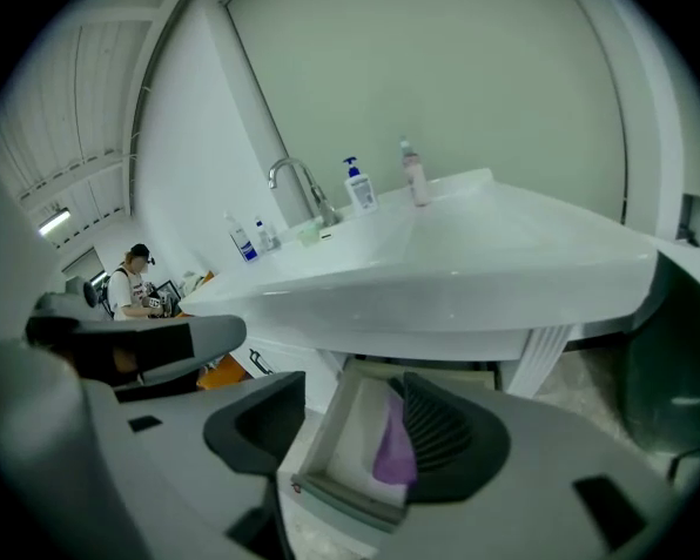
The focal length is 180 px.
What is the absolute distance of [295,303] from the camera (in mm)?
161

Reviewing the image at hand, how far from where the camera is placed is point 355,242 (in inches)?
20.00

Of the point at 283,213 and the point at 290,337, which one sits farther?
the point at 283,213

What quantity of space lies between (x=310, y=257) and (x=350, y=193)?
0.250 meters

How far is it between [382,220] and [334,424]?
1.564 feet

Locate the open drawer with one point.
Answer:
[342,498]

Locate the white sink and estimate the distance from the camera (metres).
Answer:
(468, 269), 0.087 metres

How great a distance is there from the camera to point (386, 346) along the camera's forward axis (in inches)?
7.98

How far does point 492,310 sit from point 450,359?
119mm

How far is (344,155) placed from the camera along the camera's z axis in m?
0.645

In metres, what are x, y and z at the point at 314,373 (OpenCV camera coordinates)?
(-0.077, 0.199, 0.346)

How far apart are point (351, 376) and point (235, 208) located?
0.956 m

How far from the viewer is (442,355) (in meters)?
0.176

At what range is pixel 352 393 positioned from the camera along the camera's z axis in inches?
11.78

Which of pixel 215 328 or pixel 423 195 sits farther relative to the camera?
pixel 423 195

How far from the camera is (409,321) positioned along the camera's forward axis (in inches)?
4.60

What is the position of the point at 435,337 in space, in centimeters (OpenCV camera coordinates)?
(8.7, 5.9, 16.5)

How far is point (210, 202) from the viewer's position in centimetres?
85.5

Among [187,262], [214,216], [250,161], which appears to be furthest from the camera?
[187,262]
